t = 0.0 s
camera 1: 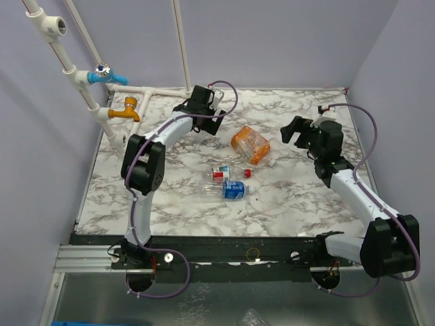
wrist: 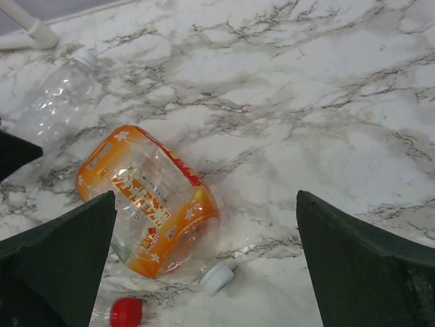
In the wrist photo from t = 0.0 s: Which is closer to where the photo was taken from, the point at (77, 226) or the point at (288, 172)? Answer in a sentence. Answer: Comparing how far the point at (77, 226) and the point at (288, 172) are from the camera, the nearer is the point at (77, 226).
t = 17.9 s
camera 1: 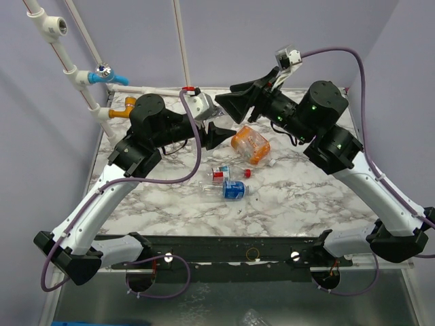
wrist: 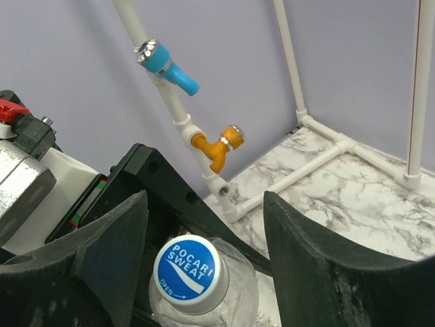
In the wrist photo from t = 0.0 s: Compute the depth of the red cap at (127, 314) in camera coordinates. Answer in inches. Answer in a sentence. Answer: The z-distance from the camera to the red cap at (127, 314) is 12.1 inches.
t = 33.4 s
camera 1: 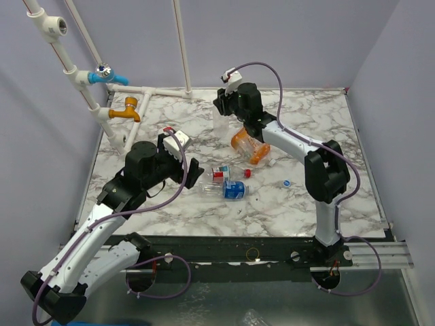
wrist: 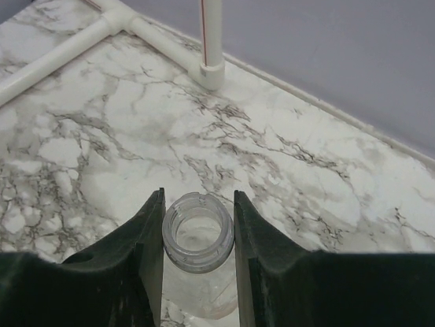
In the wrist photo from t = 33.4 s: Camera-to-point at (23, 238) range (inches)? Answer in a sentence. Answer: Along the camera's viewing axis, the point at (23, 238) is 13.4 inches out.
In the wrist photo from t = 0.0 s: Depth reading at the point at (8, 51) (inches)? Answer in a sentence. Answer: From where the picture was taken, the point at (8, 51) is about 23.4 inches away.
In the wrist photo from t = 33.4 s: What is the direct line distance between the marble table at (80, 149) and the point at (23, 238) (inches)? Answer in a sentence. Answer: The vector from the marble table at (80, 149) to the point at (23, 238) has a length of 4.8 inches.
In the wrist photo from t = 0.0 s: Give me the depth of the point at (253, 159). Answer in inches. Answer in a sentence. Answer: The point at (253, 159) sits 13.6 inches from the camera.
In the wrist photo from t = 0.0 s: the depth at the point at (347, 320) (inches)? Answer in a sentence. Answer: In camera coordinates, the point at (347, 320) has a depth of 3.6 inches.
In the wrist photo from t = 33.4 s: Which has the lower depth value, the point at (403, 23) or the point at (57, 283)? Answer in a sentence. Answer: Between the point at (57, 283) and the point at (403, 23), the nearer to the camera turns out to be the point at (57, 283).
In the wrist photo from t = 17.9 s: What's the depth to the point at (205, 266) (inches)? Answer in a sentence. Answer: The distance from the camera to the point at (205, 266) is 4.9 inches.
